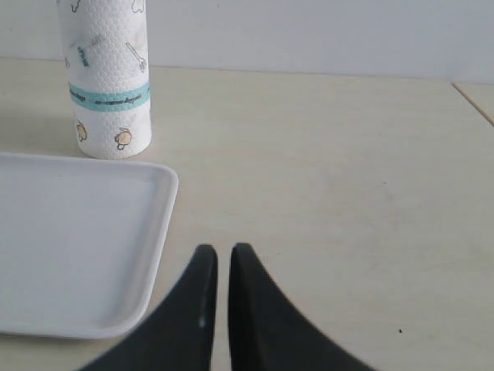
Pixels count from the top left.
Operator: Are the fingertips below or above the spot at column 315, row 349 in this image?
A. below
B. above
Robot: B. above
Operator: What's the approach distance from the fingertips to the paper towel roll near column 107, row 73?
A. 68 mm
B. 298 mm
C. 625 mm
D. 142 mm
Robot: B. 298 mm
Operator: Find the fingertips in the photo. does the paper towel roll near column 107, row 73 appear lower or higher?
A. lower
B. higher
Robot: B. higher
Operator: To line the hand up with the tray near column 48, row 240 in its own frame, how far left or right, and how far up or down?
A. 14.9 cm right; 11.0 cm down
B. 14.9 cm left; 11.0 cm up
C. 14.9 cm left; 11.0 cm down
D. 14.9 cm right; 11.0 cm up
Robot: C. 14.9 cm left; 11.0 cm down
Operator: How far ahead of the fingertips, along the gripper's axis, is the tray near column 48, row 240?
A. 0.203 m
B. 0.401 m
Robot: A. 0.203 m
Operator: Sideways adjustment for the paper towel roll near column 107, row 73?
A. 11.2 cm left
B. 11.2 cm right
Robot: A. 11.2 cm left
